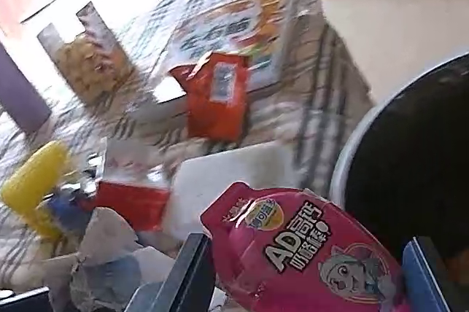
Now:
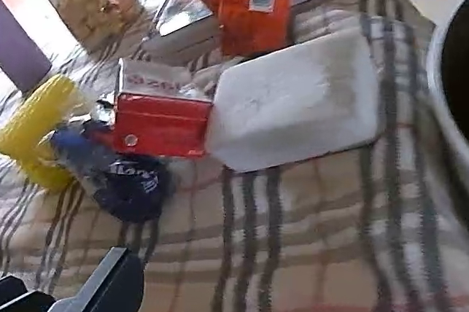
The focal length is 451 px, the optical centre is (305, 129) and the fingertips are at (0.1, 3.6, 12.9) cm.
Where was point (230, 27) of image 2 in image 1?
[195, 113]
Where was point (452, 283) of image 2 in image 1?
out of view
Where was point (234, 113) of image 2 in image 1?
[185, 202]
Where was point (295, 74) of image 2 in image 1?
[232, 175]
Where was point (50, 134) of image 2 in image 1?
[46, 199]
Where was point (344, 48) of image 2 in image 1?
[270, 157]
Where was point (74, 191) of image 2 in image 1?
[65, 243]
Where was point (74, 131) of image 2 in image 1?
[65, 198]
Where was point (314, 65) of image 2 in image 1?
[246, 169]
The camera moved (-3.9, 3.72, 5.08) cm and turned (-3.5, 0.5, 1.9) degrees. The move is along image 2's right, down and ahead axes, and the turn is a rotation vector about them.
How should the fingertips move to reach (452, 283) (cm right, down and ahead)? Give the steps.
Same point in image 1: out of view, so can't triangulate
Depth ≈ 13.5 cm
Right of the camera ≈ 4.8 cm
Down from the camera ≈ 5.0 cm
From the fingertips = (right, down, depth) - fingertips = (4.8, 5.0, 13.5) - (0.1, 3.6, 12.9) = (4.7, 1.4, 0.6) cm
Between the fingers? maybe
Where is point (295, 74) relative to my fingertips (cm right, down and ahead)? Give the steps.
Same point in image 1: (232, 175)
Lens distortion: small
With the camera's turn undone = (232, 175) rotated by (3.5, -0.5, -1.9) degrees = (229, 150)
Parallax in y = 150 - 74 = 76 px
Pixels from centre = 150 - 129 = 21 px
Depth = (focal length · move down - pixels from centre · move ahead) / parallax = (451 · 3.72 - 21 · 5.08) / 76 = (1677.72 - 106.68) / 76 = 1571.04 / 76 = 20.7 cm
Right of the camera = (x - centre x) · depth / focal length = (295 - 305) · 20.7 / 451 = -0.5 cm
Down from the camera = (y - centre y) · depth / focal length = (74 - 129) · 20.7 / 451 = -2.5 cm
From the fingertips = (right, down, depth) - fingertips = (-0.5, -2.5, 20.7) - (0.1, 3.6, 12.9) = (-0.6, -6.1, 7.8) cm
Between the fingers? no
